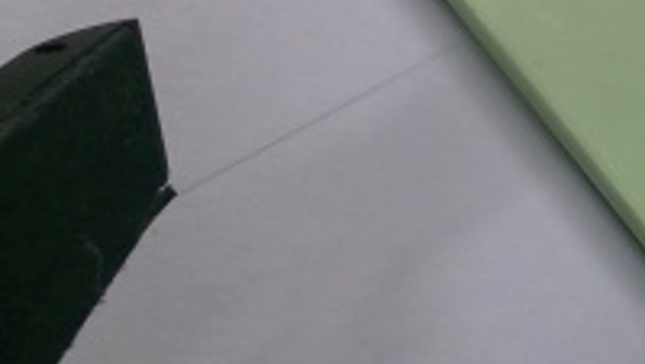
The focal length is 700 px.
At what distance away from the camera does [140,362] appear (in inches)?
6.72

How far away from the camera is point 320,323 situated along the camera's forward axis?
0.578 ft

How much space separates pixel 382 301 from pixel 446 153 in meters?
0.045

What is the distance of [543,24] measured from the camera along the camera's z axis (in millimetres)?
210

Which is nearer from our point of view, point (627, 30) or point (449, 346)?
point (449, 346)

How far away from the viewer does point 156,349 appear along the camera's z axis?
0.172 metres

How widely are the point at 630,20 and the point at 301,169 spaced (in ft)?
0.389

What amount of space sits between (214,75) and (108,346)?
73mm

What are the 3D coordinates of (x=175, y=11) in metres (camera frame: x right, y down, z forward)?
(-0.040, -0.049, 0.204)

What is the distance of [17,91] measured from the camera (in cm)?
7.5

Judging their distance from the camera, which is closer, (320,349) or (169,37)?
(320,349)

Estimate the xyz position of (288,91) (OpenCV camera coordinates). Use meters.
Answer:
(-0.009, -0.025, 0.198)

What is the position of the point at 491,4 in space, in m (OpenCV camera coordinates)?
(0.053, -0.056, 0.211)

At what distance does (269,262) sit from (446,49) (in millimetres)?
82

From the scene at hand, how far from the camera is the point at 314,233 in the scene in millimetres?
184

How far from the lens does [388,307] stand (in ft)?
0.585

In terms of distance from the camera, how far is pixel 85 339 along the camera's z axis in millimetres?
172

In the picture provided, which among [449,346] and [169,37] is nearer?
[449,346]

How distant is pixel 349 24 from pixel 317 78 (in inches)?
0.84

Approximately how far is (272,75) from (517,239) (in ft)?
0.268

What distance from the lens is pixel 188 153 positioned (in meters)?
0.190
